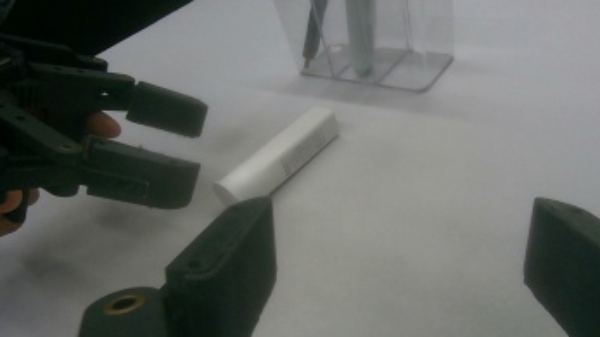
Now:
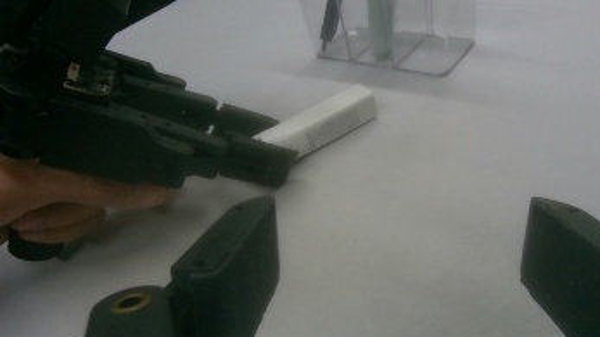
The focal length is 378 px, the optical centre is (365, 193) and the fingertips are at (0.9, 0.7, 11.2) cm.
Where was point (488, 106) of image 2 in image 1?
[468, 120]
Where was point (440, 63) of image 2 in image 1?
[419, 78]
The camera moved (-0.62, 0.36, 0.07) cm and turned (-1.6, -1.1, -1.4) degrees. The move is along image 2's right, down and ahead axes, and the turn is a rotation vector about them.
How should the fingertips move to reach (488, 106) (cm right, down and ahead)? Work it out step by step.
Match in image 1: (468, 120)
Lens distortion: small
With the camera's turn undone = (468, 120) rotated by (1.6, 1.1, 1.4) degrees = (478, 111)
Shift in x = 478 - 488 = -10 px
Pixels from centre = 478 - 365 = 113 px
Depth = (focal length * move right - pixels from centre * move ahead) / shift = (378 * (-0.62) - 113 * 0.07) / (-10) = (-234.36 - 7.91) / (-10) = -242.27 / (-10) = 24.2 cm
Right of the camera = (x - centre x) * depth / focal length = (488 - 365) * 24.2 / 378 = 7.9 cm
Down from the camera = (y - centre y) * depth / focal length = (106 - 193) * 24.2 / 378 = -5.6 cm
Offset = (right, down, depth) - fingertips = (7.9, -5.6, 24.2) - (0.9, 0.7, 11.2) = (7.0, -6.3, 13.0) cm
Would closing now pinch that exact spot? no
